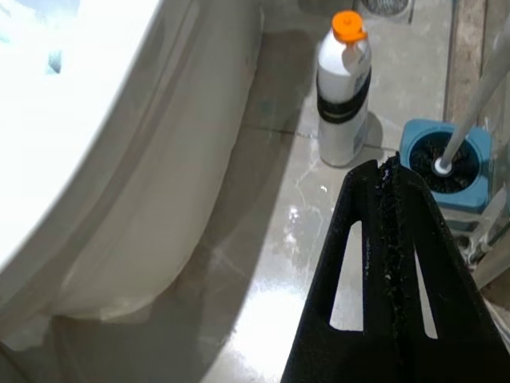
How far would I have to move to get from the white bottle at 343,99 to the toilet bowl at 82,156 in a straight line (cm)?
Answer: My estimate is 32.9 cm.
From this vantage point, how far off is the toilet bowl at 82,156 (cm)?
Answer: About 32.0 cm.
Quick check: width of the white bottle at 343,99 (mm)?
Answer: Maybe 64 mm.
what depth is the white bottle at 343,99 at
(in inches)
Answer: Depth: 23.2 in.
